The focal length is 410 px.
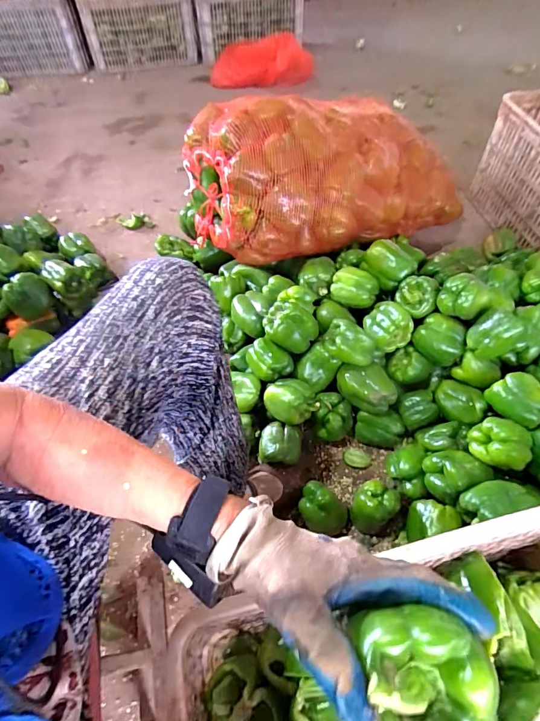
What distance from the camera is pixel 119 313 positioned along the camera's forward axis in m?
0.438

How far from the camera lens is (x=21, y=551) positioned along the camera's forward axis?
32.2 cm

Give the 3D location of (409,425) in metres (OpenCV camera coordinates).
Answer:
(0.264, 0.123, 0.775)

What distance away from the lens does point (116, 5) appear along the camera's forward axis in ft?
5.525

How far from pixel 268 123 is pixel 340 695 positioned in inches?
37.19

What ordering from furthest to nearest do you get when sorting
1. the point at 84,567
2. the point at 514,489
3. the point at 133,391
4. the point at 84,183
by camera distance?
1. the point at 84,183
2. the point at 514,489
3. the point at 133,391
4. the point at 84,567

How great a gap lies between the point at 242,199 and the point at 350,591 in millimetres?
754

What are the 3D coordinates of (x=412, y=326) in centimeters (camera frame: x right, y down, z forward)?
(26.6, -6.3, 76.6)

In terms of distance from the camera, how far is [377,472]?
0.777 metres

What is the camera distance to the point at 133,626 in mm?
636

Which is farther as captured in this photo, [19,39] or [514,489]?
[19,39]

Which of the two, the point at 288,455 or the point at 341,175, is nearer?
the point at 288,455

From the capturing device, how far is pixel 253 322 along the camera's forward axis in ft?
2.716

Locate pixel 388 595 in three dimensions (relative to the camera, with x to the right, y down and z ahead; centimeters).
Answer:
(7.6, 15.0, 26.0)

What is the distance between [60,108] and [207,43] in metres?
0.909

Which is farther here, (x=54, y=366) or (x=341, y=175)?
(x=341, y=175)

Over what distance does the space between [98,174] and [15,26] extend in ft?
3.046

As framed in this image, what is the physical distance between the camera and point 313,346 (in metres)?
0.803

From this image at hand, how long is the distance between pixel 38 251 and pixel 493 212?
129.9cm

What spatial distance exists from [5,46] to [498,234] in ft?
6.831

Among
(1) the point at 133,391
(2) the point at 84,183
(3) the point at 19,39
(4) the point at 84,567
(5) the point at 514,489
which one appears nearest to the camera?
(4) the point at 84,567

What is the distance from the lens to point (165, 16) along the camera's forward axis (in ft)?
5.905

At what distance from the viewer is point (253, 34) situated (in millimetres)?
2135
